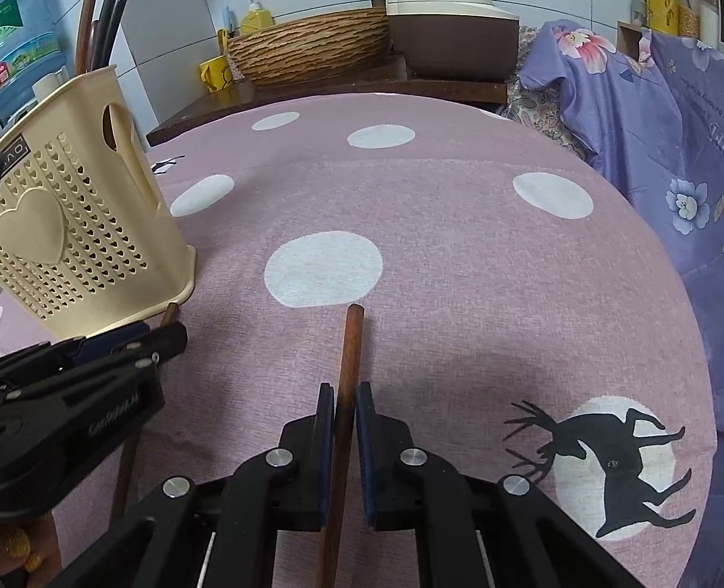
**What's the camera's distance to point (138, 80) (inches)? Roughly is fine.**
Depth: 22 in.

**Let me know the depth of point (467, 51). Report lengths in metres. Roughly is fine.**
That's 0.42 m.

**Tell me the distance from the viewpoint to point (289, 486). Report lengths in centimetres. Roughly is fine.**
Point (289, 486) sits about 7 cm away.

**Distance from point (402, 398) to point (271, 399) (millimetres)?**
60 mm

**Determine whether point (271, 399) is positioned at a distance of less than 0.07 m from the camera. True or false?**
False

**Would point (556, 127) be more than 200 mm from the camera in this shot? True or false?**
True

